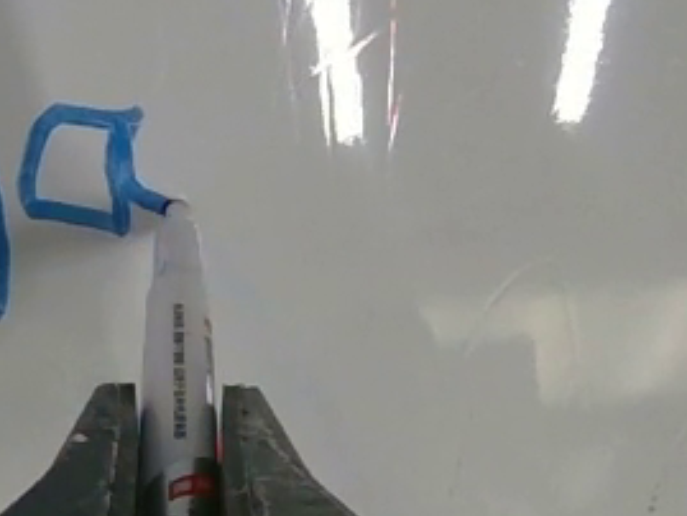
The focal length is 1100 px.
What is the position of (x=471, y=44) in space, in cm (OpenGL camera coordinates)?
(2.3, 3.9, -20.7)

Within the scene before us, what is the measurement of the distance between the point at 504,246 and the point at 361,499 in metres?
0.06

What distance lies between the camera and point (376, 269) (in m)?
0.22

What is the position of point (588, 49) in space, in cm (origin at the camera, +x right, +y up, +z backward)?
(4.5, 3.9, -21.4)

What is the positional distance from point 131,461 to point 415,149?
114 millimetres

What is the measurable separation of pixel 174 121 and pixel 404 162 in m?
0.04

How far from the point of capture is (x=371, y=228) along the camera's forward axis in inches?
8.44

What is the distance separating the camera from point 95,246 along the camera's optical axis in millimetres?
202

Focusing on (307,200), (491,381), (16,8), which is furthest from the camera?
(491,381)

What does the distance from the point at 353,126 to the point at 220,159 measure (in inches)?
1.00

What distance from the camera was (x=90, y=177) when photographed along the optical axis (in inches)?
7.76

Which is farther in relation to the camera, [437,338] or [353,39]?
[437,338]

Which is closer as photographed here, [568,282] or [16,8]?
[16,8]

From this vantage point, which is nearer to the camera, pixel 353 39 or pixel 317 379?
pixel 353 39

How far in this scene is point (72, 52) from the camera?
0.621 feet

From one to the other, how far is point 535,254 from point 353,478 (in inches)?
2.34

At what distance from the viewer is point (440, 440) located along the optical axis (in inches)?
9.21

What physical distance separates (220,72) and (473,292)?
2.68 inches

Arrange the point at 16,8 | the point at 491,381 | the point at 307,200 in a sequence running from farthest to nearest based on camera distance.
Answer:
the point at 491,381 > the point at 307,200 > the point at 16,8

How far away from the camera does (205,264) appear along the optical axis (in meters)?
0.21

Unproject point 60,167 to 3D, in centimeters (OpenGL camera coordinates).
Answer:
(-5.2, 1.6, -19.5)

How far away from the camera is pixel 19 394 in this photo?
0.21m

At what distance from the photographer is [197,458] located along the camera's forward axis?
11.8 cm
